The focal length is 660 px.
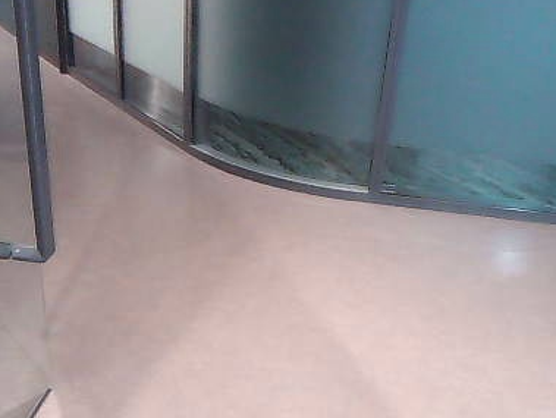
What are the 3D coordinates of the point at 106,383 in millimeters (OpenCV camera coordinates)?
(-378, 388, 1511)

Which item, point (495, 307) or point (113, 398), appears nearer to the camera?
point (113, 398)

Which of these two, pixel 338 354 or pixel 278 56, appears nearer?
pixel 338 354

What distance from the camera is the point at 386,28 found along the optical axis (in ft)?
7.95

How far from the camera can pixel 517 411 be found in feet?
4.87

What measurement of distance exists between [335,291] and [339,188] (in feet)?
2.58

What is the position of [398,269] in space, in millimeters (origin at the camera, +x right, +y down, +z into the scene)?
(387, 193, 2120)

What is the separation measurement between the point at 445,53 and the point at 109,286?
142.2cm

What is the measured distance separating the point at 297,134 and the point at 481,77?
0.75 meters

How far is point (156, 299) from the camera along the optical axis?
1.84 m

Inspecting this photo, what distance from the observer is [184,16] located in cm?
283.5

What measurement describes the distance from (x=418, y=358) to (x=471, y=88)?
3.950ft

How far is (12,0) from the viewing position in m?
1.11

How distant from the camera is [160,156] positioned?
2897 mm

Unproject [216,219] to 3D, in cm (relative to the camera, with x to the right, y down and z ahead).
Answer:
(-21.2, 3.7, 237.0)

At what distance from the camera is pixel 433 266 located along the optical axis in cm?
216.5

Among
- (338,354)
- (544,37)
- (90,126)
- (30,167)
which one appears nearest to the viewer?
(30,167)

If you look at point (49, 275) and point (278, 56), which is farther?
point (278, 56)

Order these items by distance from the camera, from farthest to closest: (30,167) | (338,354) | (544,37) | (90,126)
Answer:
(90,126) > (544,37) > (338,354) > (30,167)

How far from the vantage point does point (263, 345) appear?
5.500 ft

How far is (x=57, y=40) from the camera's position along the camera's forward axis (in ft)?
12.21

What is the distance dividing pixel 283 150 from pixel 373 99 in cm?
43.6

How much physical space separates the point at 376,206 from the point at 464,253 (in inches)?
18.01
